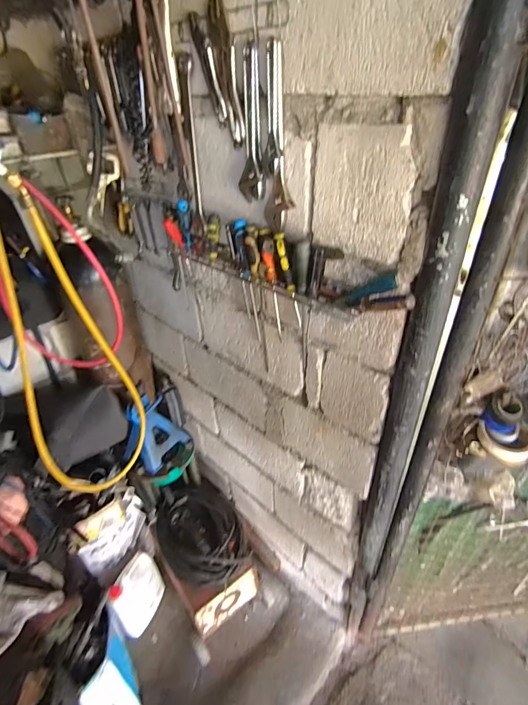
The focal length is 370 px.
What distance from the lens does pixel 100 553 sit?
131.7 cm

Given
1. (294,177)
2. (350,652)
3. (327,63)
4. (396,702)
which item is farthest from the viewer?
(350,652)

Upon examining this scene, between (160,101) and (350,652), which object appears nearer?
(160,101)

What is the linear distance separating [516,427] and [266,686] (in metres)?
1.224

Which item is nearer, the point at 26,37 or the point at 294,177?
the point at 294,177

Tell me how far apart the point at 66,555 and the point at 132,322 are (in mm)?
792

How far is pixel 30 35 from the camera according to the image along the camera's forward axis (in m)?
0.913

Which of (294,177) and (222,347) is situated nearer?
(294,177)

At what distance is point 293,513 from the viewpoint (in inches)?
49.26

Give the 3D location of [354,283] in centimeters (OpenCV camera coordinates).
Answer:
(16.3, -12.5, 67.4)

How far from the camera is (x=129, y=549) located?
141.7cm

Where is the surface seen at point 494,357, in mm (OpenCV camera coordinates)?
(387, 9, 628)

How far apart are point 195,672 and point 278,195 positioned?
153.9 centimetres

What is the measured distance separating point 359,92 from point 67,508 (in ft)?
4.649

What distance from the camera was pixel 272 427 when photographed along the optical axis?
1102 mm

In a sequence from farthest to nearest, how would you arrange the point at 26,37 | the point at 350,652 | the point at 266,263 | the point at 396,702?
the point at 350,652 → the point at 396,702 → the point at 26,37 → the point at 266,263

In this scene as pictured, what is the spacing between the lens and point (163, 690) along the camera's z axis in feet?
4.075

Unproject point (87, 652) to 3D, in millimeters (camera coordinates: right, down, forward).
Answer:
(-477, 813, 1012)

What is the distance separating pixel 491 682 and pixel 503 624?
0.199 m

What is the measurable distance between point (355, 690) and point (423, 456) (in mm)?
988

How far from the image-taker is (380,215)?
0.591m

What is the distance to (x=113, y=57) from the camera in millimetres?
806

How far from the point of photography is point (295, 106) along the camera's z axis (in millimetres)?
615
